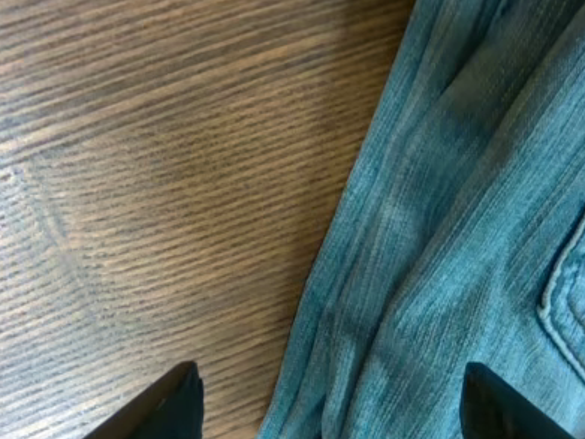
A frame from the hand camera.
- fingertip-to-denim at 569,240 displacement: right: 6.2 centimetres / up: 1.0 centimetres / forward: 4.1 centimetres
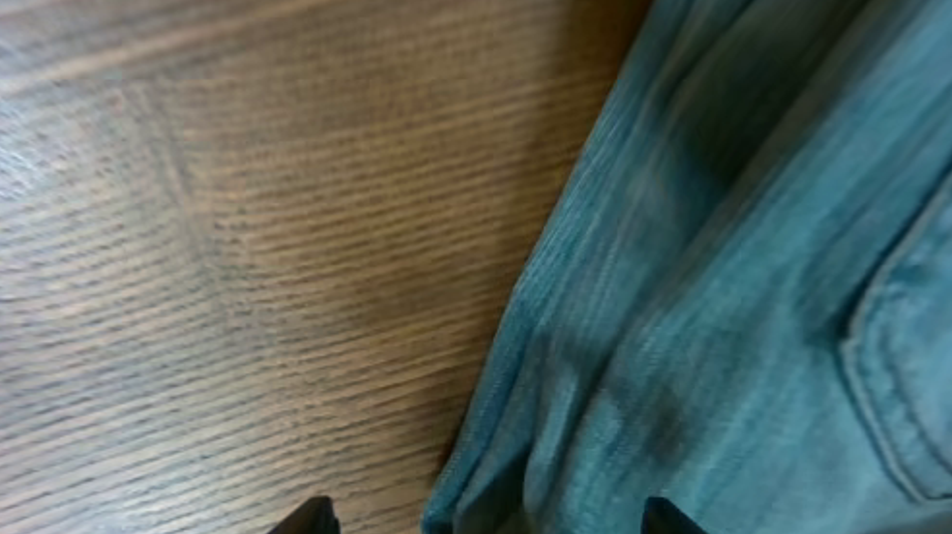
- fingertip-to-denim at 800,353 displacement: right: 6.5 centimetres / up: 0.5 centimetres / forward: 4.3 centimetres
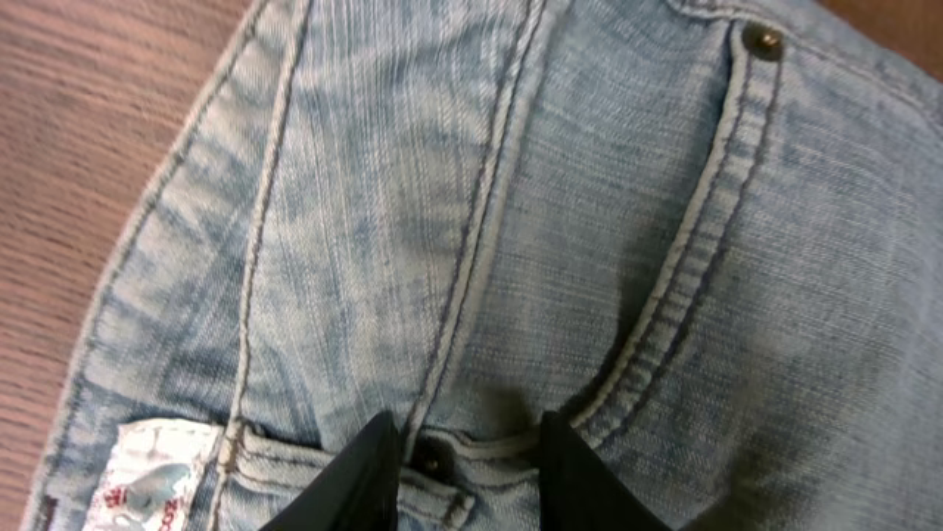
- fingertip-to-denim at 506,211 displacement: right: 0.9 centimetres / up: 3.6 centimetres / forward: 3.1 centimetres
